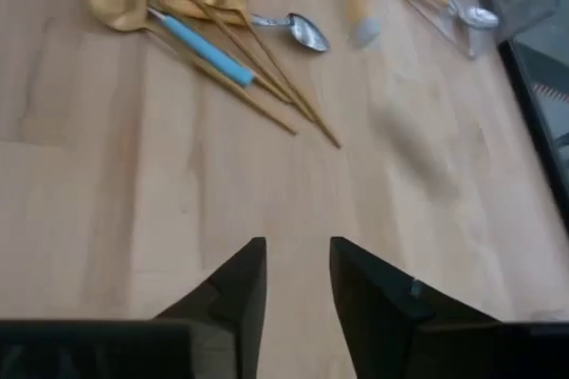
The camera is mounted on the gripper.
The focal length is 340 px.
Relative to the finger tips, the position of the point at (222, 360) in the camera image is lower.
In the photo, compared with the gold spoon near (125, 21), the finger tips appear lower.
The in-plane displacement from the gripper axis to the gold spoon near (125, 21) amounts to 124 millimeters left and 88 millimeters up.
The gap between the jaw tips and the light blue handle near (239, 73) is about 221 millimeters.
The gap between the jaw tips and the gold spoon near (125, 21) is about 256 millimeters.
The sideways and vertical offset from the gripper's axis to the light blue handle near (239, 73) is 34 millimeters left and 48 millimeters up.
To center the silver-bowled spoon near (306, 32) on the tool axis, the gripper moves 29 millimeters right and 86 millimeters up.
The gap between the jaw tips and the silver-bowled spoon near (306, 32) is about 297 millimeters.
